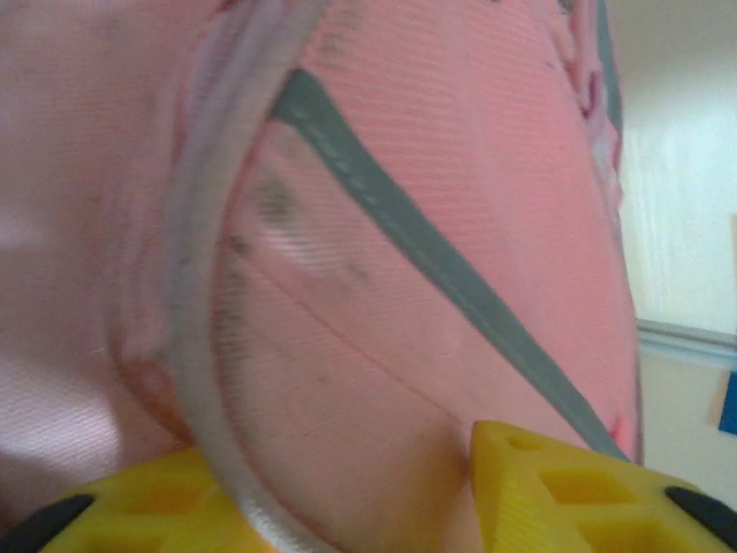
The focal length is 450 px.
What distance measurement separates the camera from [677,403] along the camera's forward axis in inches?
26.43

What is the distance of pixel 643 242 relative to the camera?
611mm

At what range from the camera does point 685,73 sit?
42.5cm

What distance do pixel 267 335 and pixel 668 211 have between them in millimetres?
624

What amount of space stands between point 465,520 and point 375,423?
0.097 feet

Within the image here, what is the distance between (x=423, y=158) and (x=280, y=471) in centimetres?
7.0

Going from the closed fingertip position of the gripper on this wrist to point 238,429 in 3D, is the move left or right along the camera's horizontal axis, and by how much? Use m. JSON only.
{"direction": "left", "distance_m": 0.020}

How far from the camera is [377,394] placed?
8.5 centimetres

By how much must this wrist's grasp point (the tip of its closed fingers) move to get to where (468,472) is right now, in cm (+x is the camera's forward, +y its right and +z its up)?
(0.2, 1.9, -0.7)

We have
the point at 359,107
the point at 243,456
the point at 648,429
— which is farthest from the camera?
the point at 648,429

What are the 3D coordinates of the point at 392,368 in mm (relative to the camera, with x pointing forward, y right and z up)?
(89, 5, -18)

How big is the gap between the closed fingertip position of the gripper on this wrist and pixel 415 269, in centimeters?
3.8

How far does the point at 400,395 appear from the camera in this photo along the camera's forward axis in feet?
0.293

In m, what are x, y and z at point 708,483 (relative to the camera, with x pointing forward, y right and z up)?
(0.597, 0.452, -0.276)

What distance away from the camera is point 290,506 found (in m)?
0.067

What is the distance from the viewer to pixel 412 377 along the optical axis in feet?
0.306

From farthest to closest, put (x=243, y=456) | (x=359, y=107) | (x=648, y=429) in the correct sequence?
1. (x=648, y=429)
2. (x=359, y=107)
3. (x=243, y=456)

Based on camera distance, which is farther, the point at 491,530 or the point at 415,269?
the point at 415,269

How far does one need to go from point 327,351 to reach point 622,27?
0.487m

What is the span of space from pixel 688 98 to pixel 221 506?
21.49 inches

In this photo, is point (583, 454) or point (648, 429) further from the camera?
point (648, 429)

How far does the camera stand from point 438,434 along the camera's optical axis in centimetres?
9.4

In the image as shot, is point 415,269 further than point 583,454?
Yes

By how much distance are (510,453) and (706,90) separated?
0.506 meters

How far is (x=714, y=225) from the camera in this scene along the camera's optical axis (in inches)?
21.11

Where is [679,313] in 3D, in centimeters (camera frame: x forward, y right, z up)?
(68.5, 47.5, -5.8)

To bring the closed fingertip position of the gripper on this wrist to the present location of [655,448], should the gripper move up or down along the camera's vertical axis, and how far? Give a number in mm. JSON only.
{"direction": "down", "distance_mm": 215}
